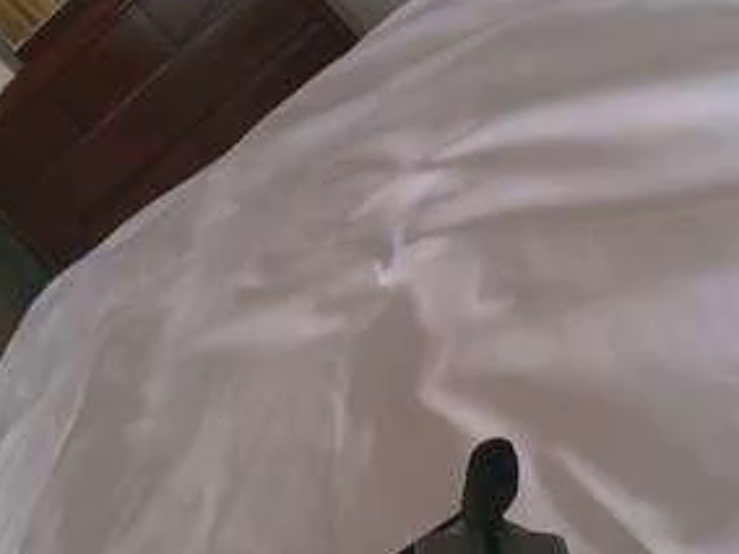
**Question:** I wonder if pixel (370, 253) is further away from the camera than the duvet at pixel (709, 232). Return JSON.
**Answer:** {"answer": true}

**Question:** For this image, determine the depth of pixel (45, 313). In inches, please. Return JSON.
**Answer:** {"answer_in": 58.4}

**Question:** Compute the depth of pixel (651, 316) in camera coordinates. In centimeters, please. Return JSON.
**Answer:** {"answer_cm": 47.2}

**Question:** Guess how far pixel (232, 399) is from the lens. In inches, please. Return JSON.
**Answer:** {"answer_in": 30.4}

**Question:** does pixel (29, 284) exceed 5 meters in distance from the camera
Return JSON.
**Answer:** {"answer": false}

